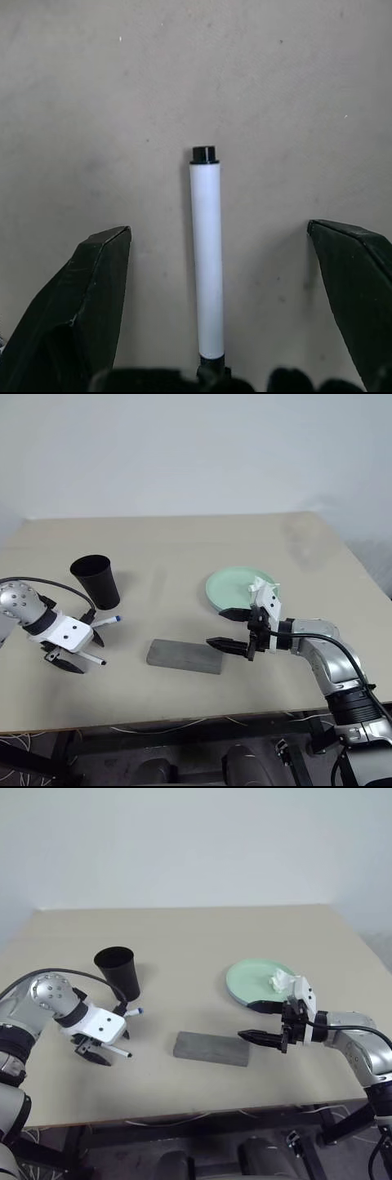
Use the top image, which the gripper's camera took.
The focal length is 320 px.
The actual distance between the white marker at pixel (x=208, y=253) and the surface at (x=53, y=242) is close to 0.058m.
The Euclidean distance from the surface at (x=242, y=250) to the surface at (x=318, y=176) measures 0.037m.
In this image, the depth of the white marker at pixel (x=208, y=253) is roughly 0.106m.
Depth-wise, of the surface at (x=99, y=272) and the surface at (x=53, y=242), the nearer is the surface at (x=99, y=272).
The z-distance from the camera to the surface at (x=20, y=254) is 0.119m.
